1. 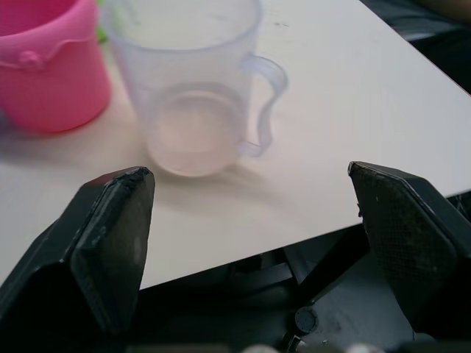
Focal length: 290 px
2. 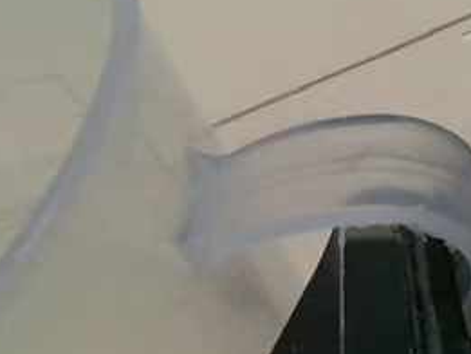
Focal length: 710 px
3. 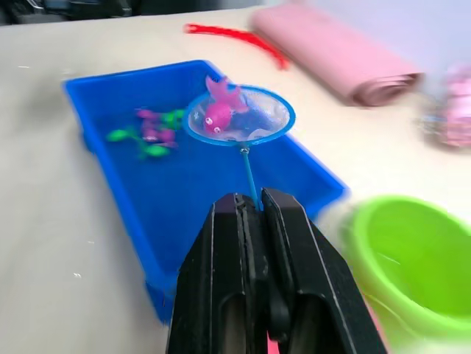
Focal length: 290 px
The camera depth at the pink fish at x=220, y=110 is 19cm.
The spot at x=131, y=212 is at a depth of 23cm.
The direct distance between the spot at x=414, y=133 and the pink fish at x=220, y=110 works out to 40cm.
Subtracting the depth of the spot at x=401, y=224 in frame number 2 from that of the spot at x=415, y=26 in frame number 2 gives 22cm.
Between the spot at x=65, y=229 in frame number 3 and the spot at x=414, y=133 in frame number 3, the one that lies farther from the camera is the spot at x=414, y=133 in frame number 3.
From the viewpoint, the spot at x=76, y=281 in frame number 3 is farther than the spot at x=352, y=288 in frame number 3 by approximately 20cm.
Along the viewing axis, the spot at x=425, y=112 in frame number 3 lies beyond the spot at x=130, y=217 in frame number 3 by 28cm.
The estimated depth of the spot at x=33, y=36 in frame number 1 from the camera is 17cm.
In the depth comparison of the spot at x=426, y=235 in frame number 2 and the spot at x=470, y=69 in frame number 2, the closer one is the spot at x=426, y=235 in frame number 2.
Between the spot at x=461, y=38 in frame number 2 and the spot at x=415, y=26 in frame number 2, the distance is 2cm.
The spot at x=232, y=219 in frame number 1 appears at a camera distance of 21cm.
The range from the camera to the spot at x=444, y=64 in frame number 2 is 27cm.
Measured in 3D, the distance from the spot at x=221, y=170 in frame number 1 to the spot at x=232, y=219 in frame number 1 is 4cm.
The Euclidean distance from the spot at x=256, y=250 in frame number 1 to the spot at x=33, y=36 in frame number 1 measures 19cm.
